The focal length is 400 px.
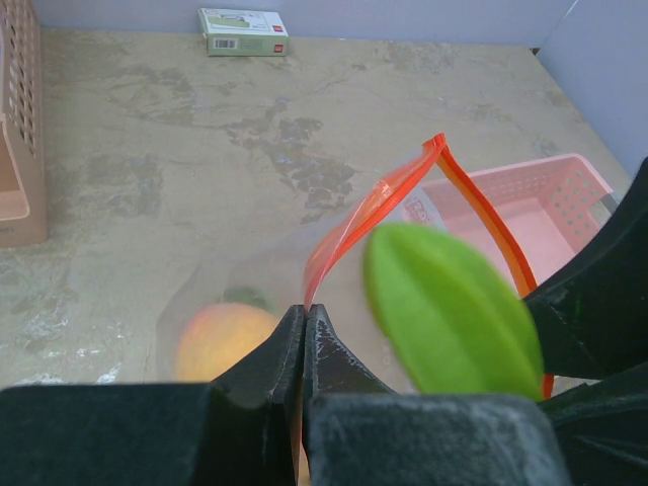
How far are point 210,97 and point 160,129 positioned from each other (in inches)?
3.19

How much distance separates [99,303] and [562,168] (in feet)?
1.777

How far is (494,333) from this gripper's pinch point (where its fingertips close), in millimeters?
74

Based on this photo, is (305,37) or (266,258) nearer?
(266,258)

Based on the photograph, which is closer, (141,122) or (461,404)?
(461,404)

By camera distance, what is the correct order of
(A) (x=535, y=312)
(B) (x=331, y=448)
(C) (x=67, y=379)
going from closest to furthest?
(B) (x=331, y=448), (A) (x=535, y=312), (C) (x=67, y=379)

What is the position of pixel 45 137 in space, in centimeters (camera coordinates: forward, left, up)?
(40.9, 29.9, 11.5)

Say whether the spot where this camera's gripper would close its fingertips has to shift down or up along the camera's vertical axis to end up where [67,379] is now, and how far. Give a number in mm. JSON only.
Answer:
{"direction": "down", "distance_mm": 80}

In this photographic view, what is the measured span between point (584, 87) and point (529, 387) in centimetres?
78.8

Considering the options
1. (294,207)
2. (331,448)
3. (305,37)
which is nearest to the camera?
(331,448)

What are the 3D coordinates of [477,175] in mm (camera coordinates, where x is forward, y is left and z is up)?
(423, -160, 76)

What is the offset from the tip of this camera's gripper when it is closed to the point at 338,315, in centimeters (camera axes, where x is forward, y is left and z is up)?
(24.4, -1.8, -4.4)

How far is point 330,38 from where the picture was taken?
24.52 inches

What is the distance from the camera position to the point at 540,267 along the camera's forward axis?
48.7cm

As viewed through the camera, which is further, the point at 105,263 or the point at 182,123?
the point at 182,123

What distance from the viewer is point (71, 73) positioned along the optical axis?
460 mm

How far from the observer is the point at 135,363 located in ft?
1.071

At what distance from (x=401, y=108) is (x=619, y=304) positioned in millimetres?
475

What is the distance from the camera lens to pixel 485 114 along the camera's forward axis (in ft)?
2.051

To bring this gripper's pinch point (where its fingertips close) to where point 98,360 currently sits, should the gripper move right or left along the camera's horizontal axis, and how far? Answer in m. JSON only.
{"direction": "left", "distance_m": 0.181}

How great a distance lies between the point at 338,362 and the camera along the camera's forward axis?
89 mm

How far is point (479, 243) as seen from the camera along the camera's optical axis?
1.573 feet

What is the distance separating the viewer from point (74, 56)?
47.4 centimetres

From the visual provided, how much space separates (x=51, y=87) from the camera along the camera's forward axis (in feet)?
1.453

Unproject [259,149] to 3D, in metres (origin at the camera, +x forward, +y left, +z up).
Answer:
(0.473, 0.084, 0.117)

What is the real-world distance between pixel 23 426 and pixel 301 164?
1.513 ft
